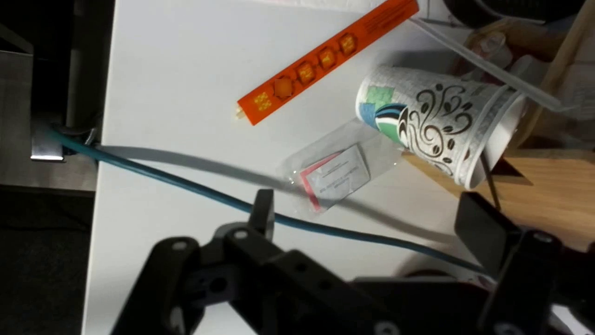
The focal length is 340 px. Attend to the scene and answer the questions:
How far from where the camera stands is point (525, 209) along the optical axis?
0.320 meters

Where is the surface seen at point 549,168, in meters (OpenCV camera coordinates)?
(0.171, 0.000, 0.235)

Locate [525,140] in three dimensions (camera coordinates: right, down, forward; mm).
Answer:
(166, -20, 250)

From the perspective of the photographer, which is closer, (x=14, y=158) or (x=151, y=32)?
(x=151, y=32)

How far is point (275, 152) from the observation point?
1.100 ft

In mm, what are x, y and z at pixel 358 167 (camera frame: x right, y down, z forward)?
(62, -1, 359)

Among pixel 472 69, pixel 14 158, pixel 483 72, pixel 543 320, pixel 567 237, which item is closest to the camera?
pixel 543 320

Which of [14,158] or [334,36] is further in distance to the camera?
[14,158]

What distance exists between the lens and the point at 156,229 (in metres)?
0.305

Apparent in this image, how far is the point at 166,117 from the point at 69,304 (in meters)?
1.046

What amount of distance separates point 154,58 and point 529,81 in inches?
14.76

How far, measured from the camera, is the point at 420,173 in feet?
1.278

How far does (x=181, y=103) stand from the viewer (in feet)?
1.000

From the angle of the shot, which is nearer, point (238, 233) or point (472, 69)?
point (238, 233)

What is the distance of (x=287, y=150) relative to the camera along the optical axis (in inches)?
13.35

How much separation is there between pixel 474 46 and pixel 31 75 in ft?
3.795

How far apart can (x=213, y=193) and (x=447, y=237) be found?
28.3 cm

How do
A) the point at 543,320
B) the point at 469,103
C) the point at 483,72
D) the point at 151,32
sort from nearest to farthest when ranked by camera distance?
the point at 543,320 → the point at 469,103 → the point at 151,32 → the point at 483,72

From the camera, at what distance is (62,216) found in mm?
1027

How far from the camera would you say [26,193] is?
1.004 meters

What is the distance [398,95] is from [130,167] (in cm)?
23.3

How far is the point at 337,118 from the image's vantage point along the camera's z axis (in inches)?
13.94

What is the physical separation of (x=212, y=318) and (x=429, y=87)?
0.288 metres
